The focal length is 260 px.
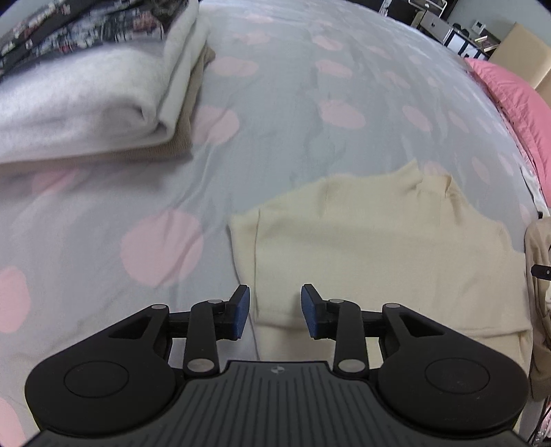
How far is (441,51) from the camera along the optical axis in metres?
0.829

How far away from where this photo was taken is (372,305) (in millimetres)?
207

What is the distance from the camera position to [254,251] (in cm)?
21.1

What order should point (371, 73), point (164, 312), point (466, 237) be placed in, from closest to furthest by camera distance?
1. point (164, 312)
2. point (466, 237)
3. point (371, 73)

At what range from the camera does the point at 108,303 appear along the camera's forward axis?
0.167 metres

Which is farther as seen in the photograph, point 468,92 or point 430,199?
point 468,92

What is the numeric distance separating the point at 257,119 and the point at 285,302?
21.0 centimetres

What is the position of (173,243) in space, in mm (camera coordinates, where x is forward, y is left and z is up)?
(200, 85, -11)

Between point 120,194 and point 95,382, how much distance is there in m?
0.205

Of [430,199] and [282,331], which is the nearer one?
[282,331]

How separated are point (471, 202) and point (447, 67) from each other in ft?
2.621

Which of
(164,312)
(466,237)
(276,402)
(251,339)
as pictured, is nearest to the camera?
(276,402)

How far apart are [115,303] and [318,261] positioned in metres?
0.173

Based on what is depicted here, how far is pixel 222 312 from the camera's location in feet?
0.343

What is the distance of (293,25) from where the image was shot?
1.571ft

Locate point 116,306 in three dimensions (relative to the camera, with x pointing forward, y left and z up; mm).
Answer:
(168, 127, -60)

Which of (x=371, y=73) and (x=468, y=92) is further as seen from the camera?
(x=468, y=92)

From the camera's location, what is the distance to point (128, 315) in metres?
0.167

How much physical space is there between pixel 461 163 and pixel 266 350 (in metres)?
0.443

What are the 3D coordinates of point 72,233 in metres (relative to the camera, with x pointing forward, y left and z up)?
(0.181, 0.188, -0.003)

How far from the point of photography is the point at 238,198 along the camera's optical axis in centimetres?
23.2

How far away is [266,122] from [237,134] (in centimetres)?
4.1

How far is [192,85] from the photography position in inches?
9.22
